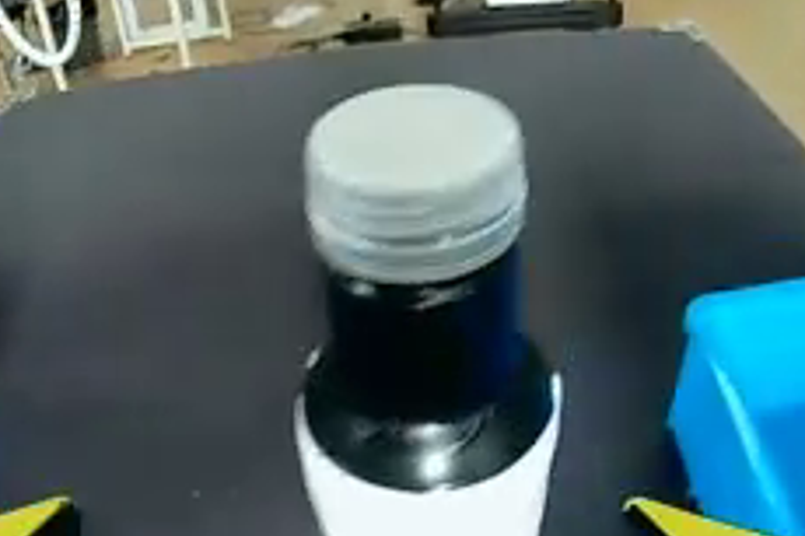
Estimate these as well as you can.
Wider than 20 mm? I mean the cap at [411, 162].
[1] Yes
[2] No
[1] Yes

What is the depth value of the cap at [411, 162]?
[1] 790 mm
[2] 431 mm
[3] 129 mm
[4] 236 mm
[3] 129 mm

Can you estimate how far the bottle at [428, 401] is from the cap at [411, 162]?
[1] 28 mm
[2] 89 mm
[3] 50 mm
[3] 50 mm

